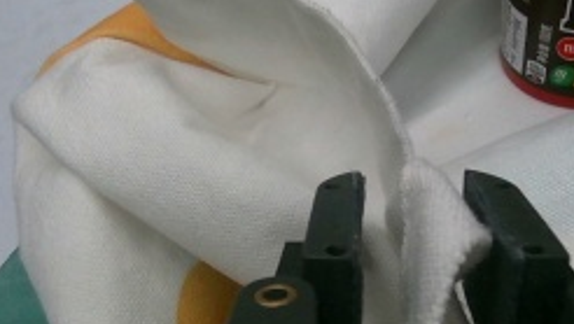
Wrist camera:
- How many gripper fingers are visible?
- Two.
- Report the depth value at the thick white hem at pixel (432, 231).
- 0.079m
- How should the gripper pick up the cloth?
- Pinch the raised fold between its fingers.
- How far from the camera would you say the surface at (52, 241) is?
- 0.111m
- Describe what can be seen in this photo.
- A crumpled, mostly white cloth with orange and green areas fills most of the view. Two black gripper fingers reach in from the bottom, on either side of a fold of the cloth. Part of a dark container with a red bottom edge and printed label shows in the top right corner.
